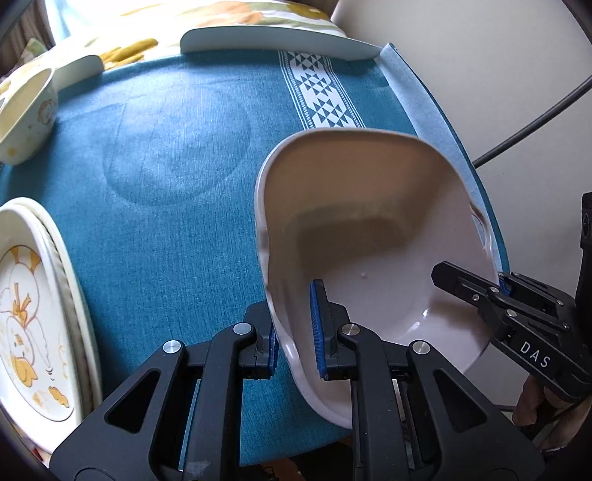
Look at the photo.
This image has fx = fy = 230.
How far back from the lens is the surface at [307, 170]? About 0.121 metres.
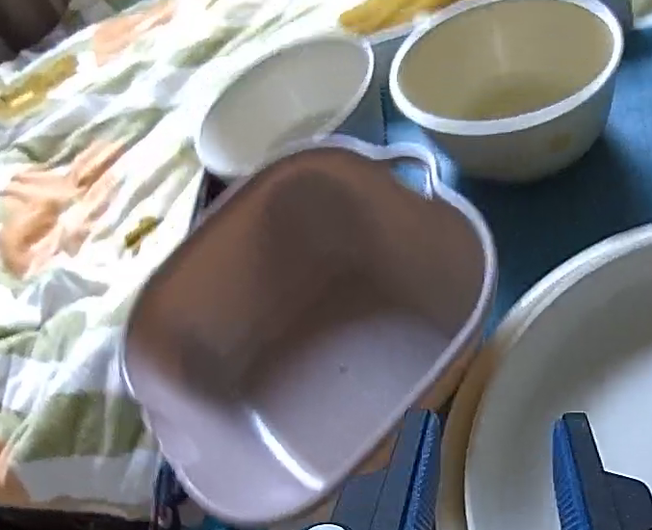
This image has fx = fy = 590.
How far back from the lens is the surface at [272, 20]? About 0.919 metres.
